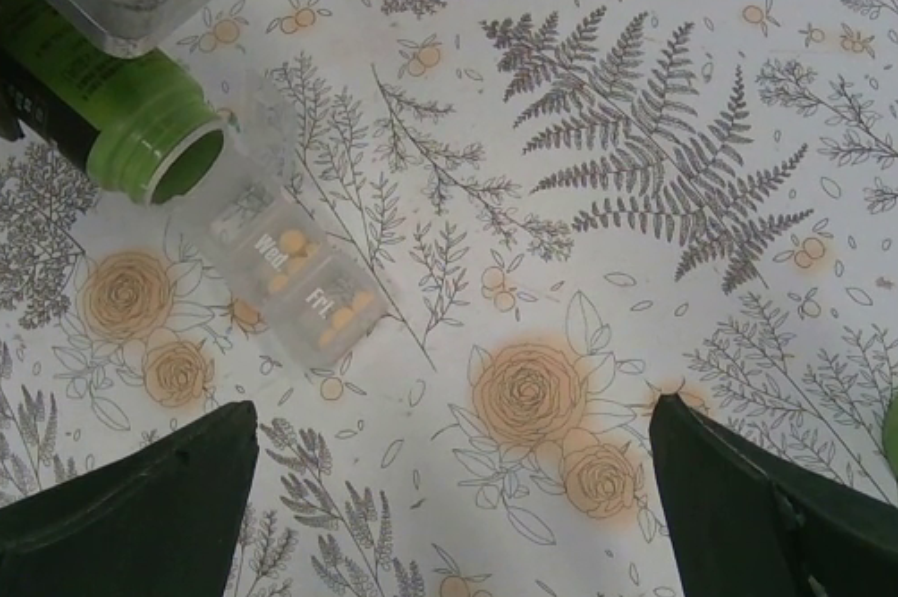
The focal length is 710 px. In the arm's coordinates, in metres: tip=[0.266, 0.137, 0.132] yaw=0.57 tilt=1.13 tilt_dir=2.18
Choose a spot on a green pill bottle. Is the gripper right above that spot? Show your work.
Green pill bottle: at (131, 122)
Spot straight below the gripper: (480, 459)
Offset right in the picture ≈ -0.105 m
Offset up in the picture ≈ 0.097 m
Picture right, in the arm's axes = (cos(yaw), sin(yaw)) = (cos(0.57), sin(0.57)) = (0.842, 0.540)
Picture up, in the arm's axes = (-sin(yaw), cos(yaw)) = (-0.540, 0.842)
Move = offset right × picture right + offset up × picture up = -0.105 × (0.842, 0.540) + 0.097 × (-0.540, 0.842) = (-0.141, 0.025) m
Goal = tip + move = (0.266, 0.137) + (-0.141, 0.025) = (0.125, 0.162) m
Distance to move = √((-0.141)² + 0.025²) = 0.143 m
Lined up (within 0.02 m)? 0.143 ≥ 0.02, so no
